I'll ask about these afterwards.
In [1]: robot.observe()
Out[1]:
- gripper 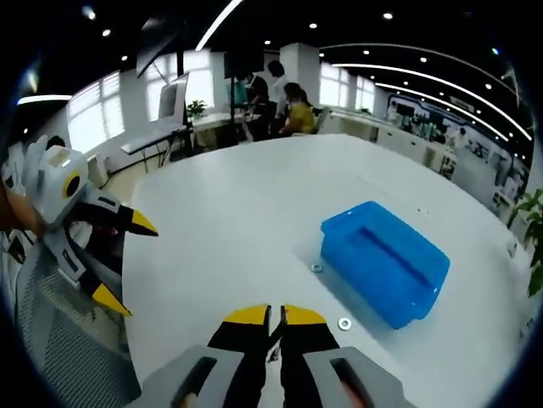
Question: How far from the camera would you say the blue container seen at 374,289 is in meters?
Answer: 0.16

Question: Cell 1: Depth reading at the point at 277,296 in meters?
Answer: 0.20

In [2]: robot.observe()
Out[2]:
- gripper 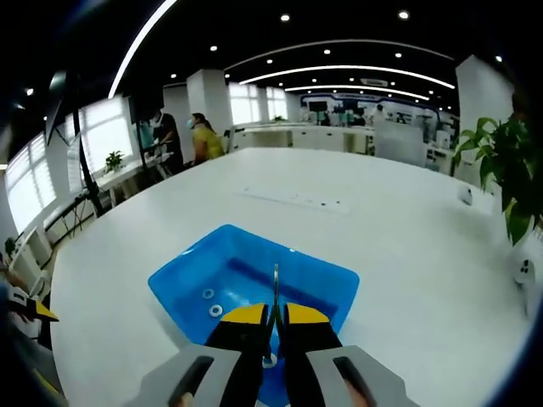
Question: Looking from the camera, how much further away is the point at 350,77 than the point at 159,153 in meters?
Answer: 1.72

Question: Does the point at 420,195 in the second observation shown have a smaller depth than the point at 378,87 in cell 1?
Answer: yes

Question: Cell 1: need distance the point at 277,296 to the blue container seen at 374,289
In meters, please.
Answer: 0.11

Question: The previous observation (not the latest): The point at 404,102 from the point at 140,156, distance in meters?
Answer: 7.20

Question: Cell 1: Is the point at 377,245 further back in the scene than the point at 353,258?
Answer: yes

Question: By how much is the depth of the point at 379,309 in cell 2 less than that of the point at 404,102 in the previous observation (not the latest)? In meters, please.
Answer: 3.30

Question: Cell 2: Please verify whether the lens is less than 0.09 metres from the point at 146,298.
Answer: no

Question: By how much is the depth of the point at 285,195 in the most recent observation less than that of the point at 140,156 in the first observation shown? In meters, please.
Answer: 2.64

